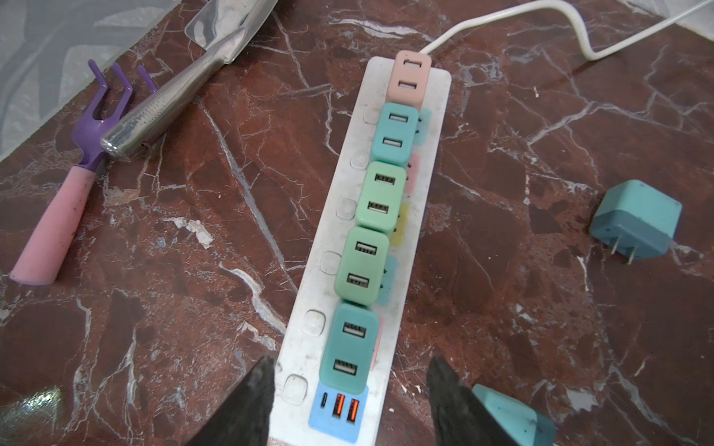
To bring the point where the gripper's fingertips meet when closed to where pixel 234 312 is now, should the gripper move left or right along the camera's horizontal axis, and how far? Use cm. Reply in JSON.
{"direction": "left", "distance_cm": 9.9}

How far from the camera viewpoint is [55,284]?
0.23 m

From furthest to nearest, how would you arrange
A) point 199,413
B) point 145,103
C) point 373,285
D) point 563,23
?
point 563,23 > point 145,103 > point 199,413 > point 373,285

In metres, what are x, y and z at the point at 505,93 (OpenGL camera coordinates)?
(0.161, 0.125, -0.256)

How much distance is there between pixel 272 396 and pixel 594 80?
379 mm

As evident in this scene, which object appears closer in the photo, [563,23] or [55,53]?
[563,23]

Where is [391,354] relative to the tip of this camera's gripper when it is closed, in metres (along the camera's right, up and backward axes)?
(0.030, -0.034, -0.081)

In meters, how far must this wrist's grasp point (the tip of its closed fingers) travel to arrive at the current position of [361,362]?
0.04

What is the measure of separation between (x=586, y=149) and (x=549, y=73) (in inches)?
3.31

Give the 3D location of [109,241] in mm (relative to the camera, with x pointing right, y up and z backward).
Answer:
(-225, -15, -237)

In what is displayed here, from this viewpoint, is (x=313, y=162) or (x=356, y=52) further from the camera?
(x=356, y=52)

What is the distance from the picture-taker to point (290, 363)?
0.18 m

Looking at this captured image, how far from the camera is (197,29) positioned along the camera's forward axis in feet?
0.88

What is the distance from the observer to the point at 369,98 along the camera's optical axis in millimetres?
224

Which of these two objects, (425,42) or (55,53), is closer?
(425,42)

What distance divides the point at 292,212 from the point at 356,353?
138 millimetres

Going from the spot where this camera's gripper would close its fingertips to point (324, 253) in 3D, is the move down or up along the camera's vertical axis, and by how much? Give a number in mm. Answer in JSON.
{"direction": "up", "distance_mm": 30}

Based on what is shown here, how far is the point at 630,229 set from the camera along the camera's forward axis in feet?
0.63

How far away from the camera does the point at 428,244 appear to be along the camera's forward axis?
0.22 metres

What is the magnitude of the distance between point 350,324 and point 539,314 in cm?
16.9

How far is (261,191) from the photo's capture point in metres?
0.24

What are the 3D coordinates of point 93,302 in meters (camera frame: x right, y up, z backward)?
(-0.228, -0.065, -0.224)

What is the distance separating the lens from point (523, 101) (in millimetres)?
253

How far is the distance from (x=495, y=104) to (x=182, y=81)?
1.034 ft

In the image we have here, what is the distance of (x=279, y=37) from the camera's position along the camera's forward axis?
287 mm

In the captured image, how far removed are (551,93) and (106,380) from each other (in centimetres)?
47.7

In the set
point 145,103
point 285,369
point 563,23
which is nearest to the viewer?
point 285,369
